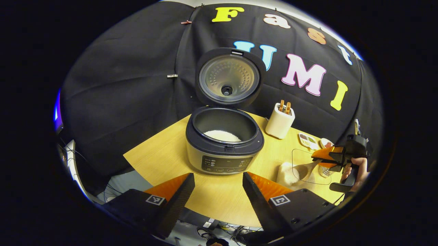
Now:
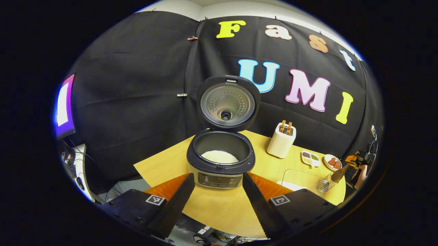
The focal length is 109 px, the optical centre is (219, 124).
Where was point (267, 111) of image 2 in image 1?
[264, 90]
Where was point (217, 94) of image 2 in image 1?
[219, 66]
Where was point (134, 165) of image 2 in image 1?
[124, 155]
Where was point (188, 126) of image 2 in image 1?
[179, 109]
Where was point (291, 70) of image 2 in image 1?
[288, 54]
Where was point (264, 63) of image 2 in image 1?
[261, 46]
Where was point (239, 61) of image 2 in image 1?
[235, 43]
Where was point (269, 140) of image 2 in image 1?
[266, 120]
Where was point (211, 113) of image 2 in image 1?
[211, 88]
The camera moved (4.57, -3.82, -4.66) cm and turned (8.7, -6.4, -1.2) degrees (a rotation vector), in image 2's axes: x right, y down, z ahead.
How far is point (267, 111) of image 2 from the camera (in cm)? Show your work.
Same point in image 1: (264, 90)
Lens distortion: too large to triangulate
Estimated depth ≈ 76.6 cm
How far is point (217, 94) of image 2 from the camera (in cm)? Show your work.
Same point in image 1: (219, 66)
Lens distortion: too large to triangulate
Estimated depth ≈ 37.9 cm
